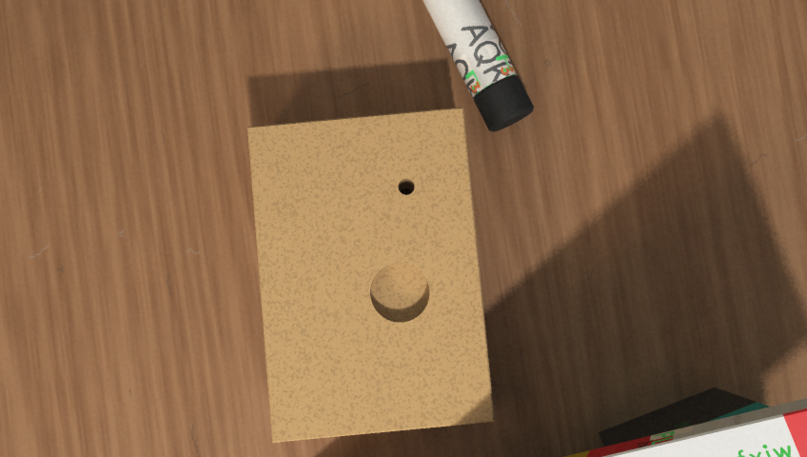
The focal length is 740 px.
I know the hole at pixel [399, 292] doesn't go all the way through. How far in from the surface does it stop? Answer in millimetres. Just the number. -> 5
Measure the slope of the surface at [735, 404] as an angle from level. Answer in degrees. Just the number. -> 90
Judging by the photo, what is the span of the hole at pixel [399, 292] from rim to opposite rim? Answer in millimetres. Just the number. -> 20
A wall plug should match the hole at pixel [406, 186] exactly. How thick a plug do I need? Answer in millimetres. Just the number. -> 6
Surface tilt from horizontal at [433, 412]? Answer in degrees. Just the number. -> 0
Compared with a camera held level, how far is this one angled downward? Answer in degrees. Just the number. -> 86
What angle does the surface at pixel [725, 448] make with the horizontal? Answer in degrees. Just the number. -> 26
